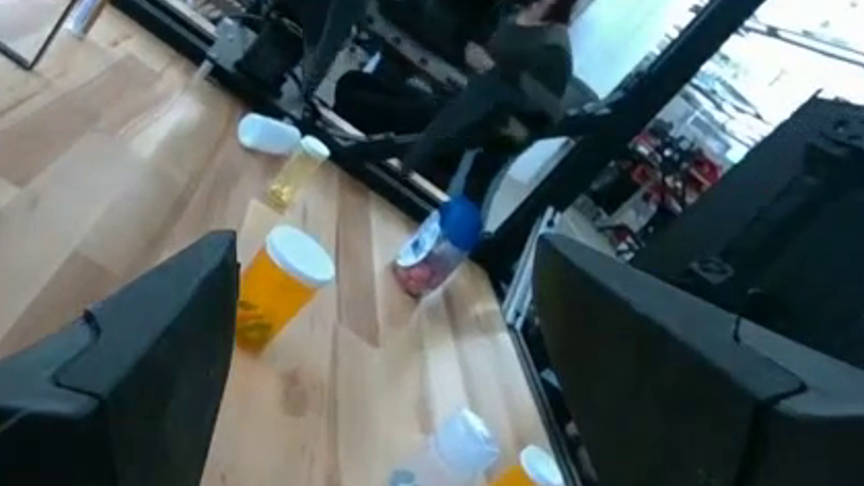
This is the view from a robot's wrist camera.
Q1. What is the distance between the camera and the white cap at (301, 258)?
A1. Roughly 38.8cm.

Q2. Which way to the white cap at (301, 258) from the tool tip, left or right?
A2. Left, no doubt.

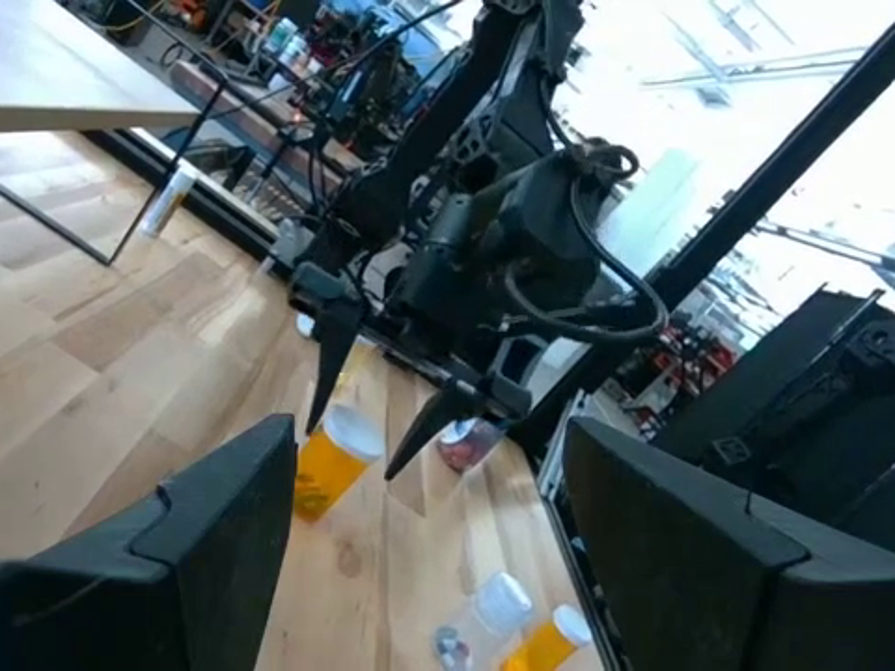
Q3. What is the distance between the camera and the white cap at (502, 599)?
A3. Roughly 36.3cm.

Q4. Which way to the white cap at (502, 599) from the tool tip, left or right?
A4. Right, no doubt.

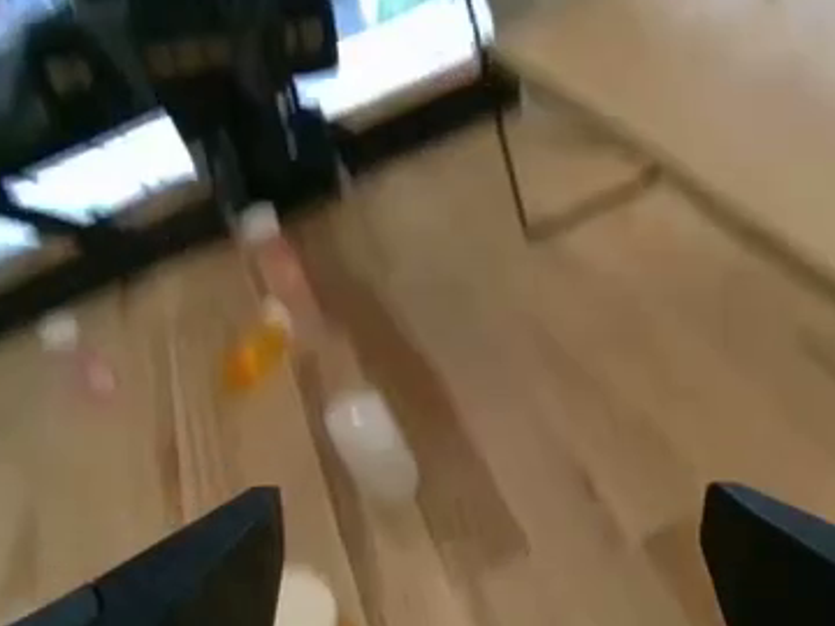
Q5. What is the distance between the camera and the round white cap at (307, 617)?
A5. Roughly 29.2cm.

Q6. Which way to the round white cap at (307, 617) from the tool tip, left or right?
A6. Left, no doubt.

